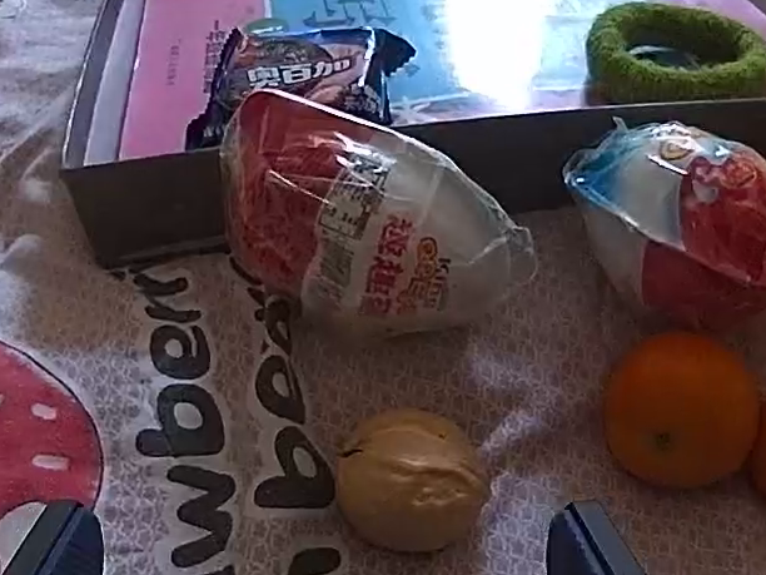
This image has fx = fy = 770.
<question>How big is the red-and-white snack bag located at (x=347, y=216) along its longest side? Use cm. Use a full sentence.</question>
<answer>The maximum extent of the red-and-white snack bag located at (x=347, y=216) is roughly 7.7 centimeters.</answer>
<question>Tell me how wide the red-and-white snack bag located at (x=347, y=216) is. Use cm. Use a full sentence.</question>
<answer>Width-wise, the red-and-white snack bag located at (x=347, y=216) comes in at 4.6 centimeters.</answer>
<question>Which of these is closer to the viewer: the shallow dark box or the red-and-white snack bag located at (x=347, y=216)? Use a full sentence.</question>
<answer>Of the shallow dark box and the red-and-white snack bag located at (x=347, y=216), the shallower in depth is the red-and-white snack bag.</answer>
